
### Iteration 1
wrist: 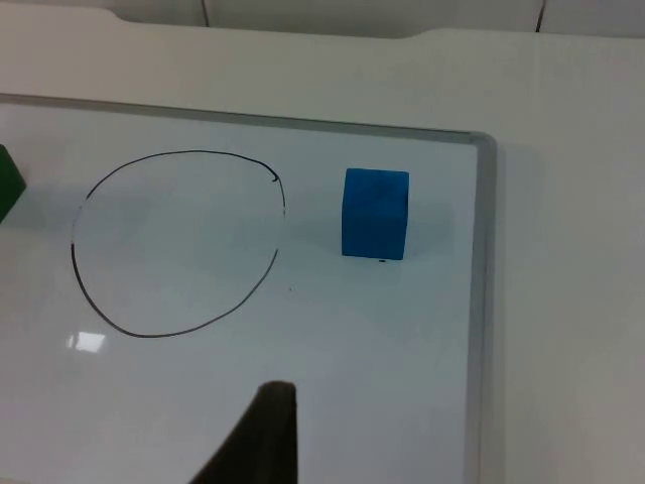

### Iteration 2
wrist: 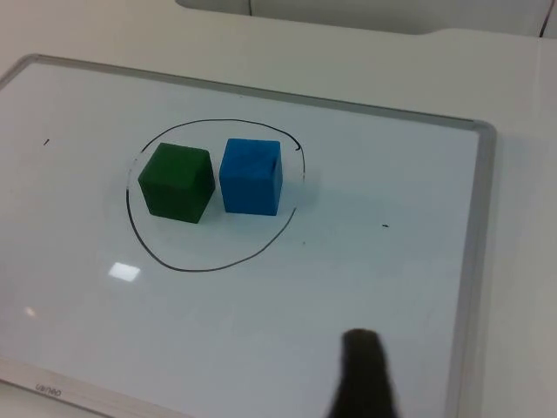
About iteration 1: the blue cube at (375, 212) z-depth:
17 inches
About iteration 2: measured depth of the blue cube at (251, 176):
18 inches
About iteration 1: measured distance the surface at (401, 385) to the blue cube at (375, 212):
5 inches
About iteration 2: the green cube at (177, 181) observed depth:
18 inches
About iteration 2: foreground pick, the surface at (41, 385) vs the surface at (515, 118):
The surface at (41, 385)
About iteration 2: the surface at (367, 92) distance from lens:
24 inches
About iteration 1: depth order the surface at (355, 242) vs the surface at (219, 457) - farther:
The surface at (355, 242)
